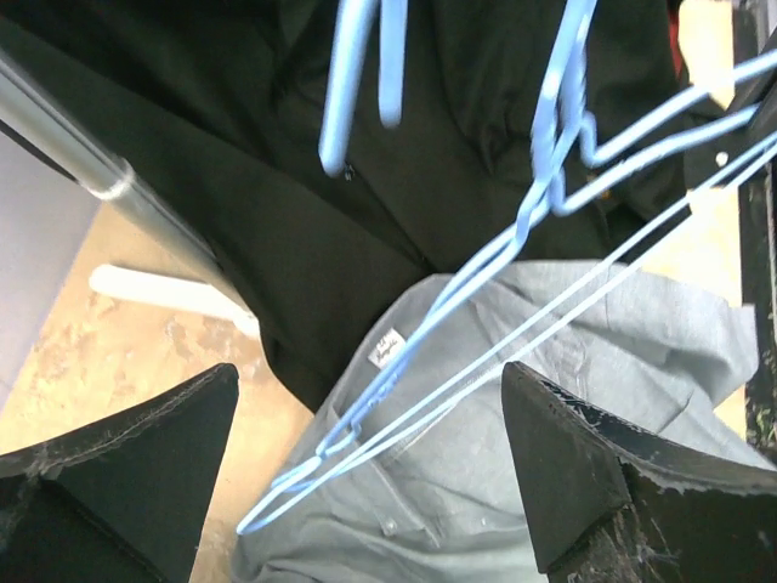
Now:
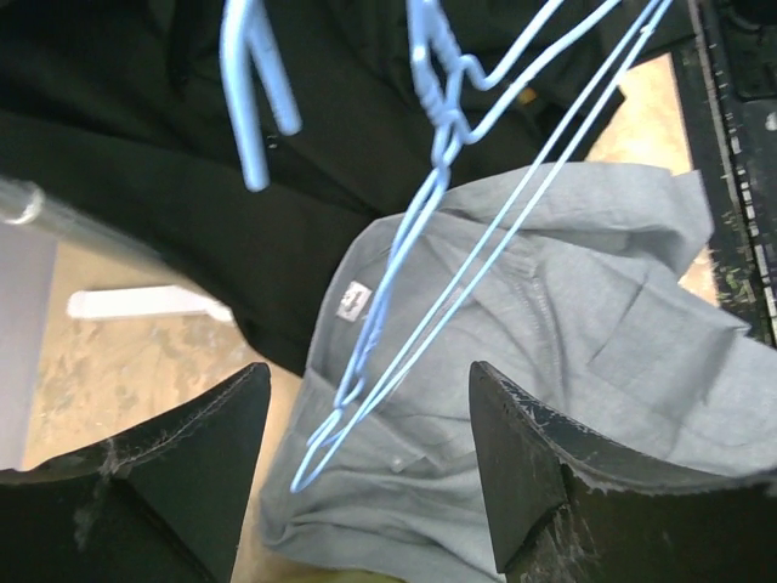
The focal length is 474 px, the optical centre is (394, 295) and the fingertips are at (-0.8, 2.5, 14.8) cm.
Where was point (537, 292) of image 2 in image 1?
[578, 388]
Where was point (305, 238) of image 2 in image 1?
[357, 274]
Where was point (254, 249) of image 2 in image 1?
[303, 271]
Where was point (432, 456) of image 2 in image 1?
[429, 528]
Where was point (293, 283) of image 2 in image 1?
[333, 316]
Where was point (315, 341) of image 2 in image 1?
[342, 382]
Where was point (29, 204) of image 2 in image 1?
[119, 181]
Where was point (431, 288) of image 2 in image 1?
[467, 354]
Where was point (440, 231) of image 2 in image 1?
[490, 300]
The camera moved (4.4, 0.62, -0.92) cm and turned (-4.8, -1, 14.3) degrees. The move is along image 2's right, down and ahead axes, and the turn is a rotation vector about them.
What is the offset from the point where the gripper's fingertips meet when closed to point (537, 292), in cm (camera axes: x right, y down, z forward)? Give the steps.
Match in image 1: (578, 388)
Lens distortion: small
With the camera's turn undone = (578, 388) rotated by (4.8, 1, -14.3) degrees = (598, 299)
Shift in x = 598 - 537 = 61 px
Pixels from centre = 598 - 394 = 204 px
Depth = (focal length * move right - pixels from centre * move ahead) / shift = (474 * 4.4 - 204 * (-0.92)) / 61 = (2085.6 - (-187.68)) / 61 = 2273.28 / 61 = 37.3 cm
Right of the camera = (x - centre x) * depth / focal length = (537 - 394) * 37.3 / 474 = 11.3 cm
Down from the camera = (y - centre y) * depth / focal length = (292 - 295) * 37.3 / 474 = -0.2 cm
Offset = (right, down, depth) - fingertips = (11.3, -0.2, 37.3) - (-0.8, 2.5, 14.8) = (12.1, -2.7, 22.5) cm
Between the fingers? no
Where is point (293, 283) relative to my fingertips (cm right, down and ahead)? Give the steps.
Match in image 1: (333, 316)
Lens distortion: small
With the camera's turn undone = (333, 316) rotated by (4.8, 1, -14.3) degrees = (344, 290)
Shift in x = 344 - 293 = 51 px
Pixels from centre = 344 - 394 = -50 px
Depth = (focal length * move right - pixels from centre * move ahead) / shift = (474 * 4.4 - (-50) * (-0.92)) / 51 = (2085.6 - 46) / 51 = 2039.6 / 51 = 40.0 cm
Right of the camera = (x - centre x) * depth / focal length = (293 - 394) * 40.0 / 474 = -8.5 cm
Down from the camera = (y - centre y) * depth / focal length = (283 - 295) * 40.0 / 474 = -1.0 cm
Offset = (right, down, depth) - fingertips = (-8.5, -1.0, 40.0) - (-0.8, 2.5, 14.8) = (-7.7, -3.5, 25.2) cm
Between the fingers? no
